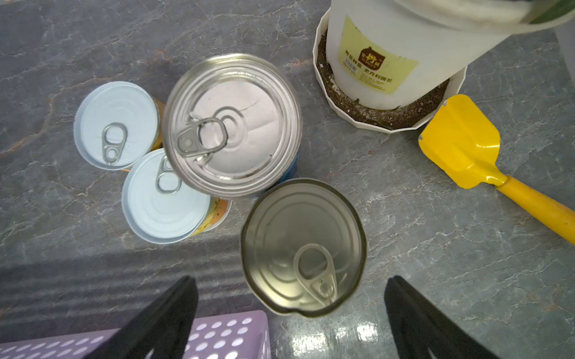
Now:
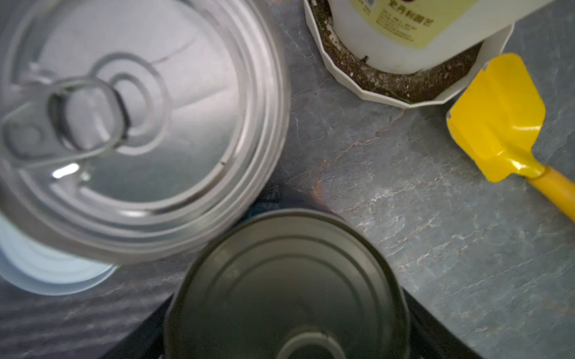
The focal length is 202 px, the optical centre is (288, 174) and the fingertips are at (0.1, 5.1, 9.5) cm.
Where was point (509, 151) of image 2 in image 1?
[477, 165]
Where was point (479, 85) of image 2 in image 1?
[442, 116]
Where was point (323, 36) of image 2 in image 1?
[327, 86]
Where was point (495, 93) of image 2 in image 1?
[457, 121]
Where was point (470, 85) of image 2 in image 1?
[435, 116]
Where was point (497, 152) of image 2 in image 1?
[467, 166]
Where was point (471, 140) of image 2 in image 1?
[442, 156]
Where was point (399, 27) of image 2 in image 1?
[374, 83]
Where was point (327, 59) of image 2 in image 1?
[330, 101]
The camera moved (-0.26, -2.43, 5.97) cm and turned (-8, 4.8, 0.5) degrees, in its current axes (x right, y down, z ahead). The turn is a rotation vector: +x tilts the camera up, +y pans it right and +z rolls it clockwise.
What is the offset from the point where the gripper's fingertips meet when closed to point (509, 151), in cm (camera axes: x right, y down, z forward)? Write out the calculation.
Same point in image 1: (477, 165)
Lens distortion: small
With the camera's turn undone = (477, 165) rotated by (8, -4.8, -0.5) degrees = (450, 137)
Disparity in x = 450 - 509 = -59 px
Pixels from centre = 450 - 288 = 162 px
Depth = (focal length * move right - pixels from centre * move ahead) / disparity = (202 * (-0.26) - 162 * 5.97) / (-59) = (-52.52 - 967.14) / (-59) = -1019.66 / (-59) = 17.3 cm
Right of the camera ~ 19.0 cm
Down from the camera ~ -1.8 cm
From the fingertips = (right, down, depth) - fingertips = (19.0, -1.8, 17.3) - (0.1, 5.1, 9.5) = (18.9, -6.9, 7.8) cm
Would the fingertips close on that exact spot? no
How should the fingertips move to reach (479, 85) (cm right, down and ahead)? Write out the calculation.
Same point in image 1: (442, 116)
Lens distortion: small
With the camera's turn undone = (442, 116) rotated by (8, -4.8, -0.5) degrees = (423, 87)
Disparity in x = 423 - 479 = -56 px
Pixels from centre = 423 - 288 = 135 px
Depth = (focal length * move right - pixels from centre * move ahead) / disparity = (202 * (-0.26) - 135 * 5.97) / (-56) = (-52.52 - 805.95) / (-56) = -858.47 / (-56) = 15.3 cm
Right of the camera ~ 14.5 cm
Down from the camera ~ -6.3 cm
From the fingertips = (right, down, depth) - fingertips = (14.5, -6.3, 15.3) - (0.1, 5.1, 9.5) = (14.4, -11.4, 5.8) cm
Would the fingertips close on that exact spot? no
